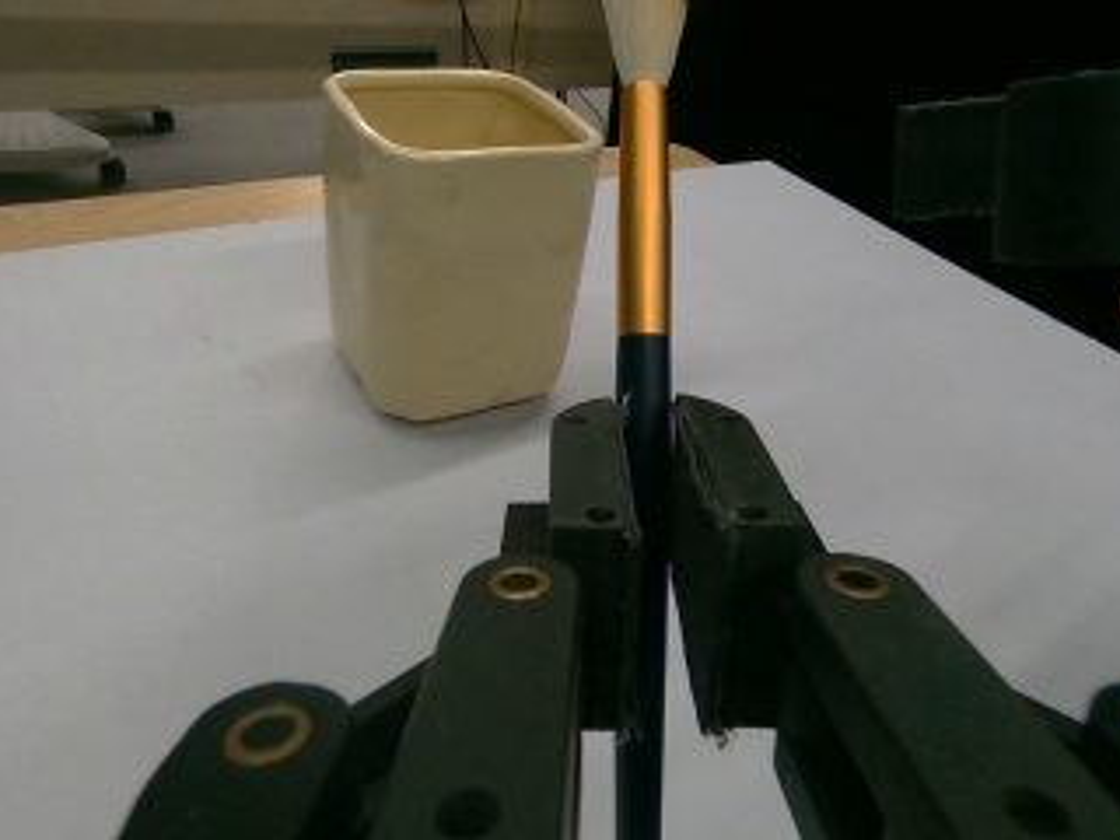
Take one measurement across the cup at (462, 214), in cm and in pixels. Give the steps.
Real span ≈ 13.0 cm
Opposite edges: (462, 71), (462, 411)
Span in the image = 411 - 71 = 340 px
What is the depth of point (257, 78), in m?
1.341
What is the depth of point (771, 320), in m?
0.405
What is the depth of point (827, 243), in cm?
49.8
